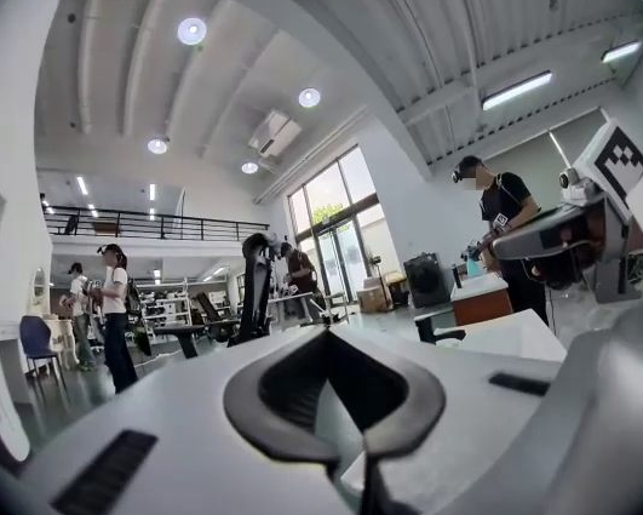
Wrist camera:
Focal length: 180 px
From where the picture was taken, the spot at (464, 195) is about 2.97m away.
Of the spot at (219, 279) and the spot at (260, 98), the one nearer the lens is the spot at (260, 98).
The spot at (189, 252) has a depth from the camera of 4.81m.
In camera coordinates, the spot at (263, 332) has a depth of 1.00m.
Measured point to point, the spot at (263, 332) and the spot at (260, 98) are 5.73m apart.
Measured from the camera, the spot at (356, 136) is 4.53m away.
Relative to the camera, the spot at (302, 96) sits at a depth of 3.36m.
